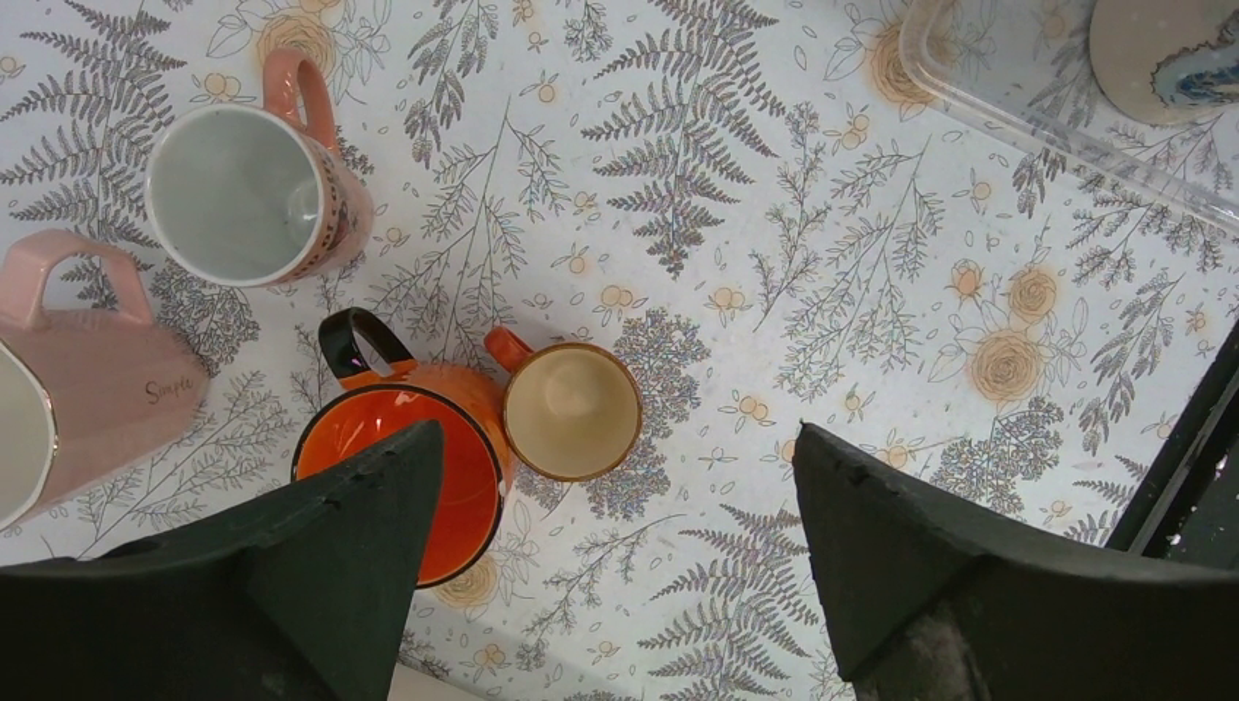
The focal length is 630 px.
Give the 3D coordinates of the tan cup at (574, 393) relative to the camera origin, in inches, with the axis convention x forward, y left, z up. (11.4, 0.9, -0.7)
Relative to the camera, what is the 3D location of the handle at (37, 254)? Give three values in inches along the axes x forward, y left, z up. (9.0, 8.4, 1.5)
